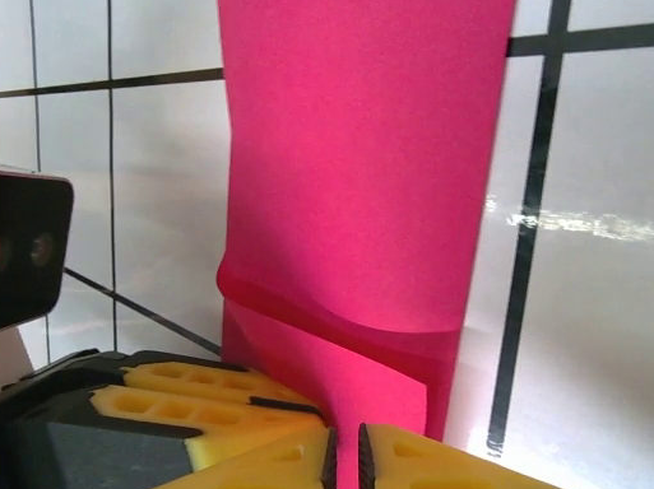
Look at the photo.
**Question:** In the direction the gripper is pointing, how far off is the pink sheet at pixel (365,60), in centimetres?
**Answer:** It's 7.2 cm.

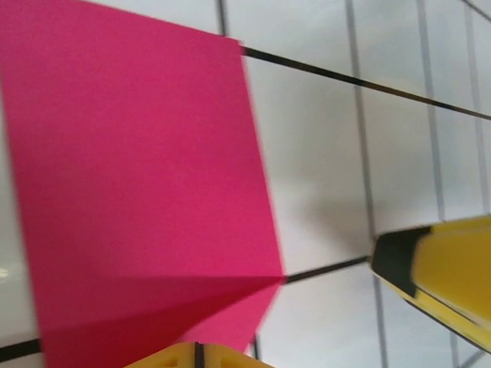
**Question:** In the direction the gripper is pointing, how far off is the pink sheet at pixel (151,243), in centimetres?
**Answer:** It's 4.2 cm.

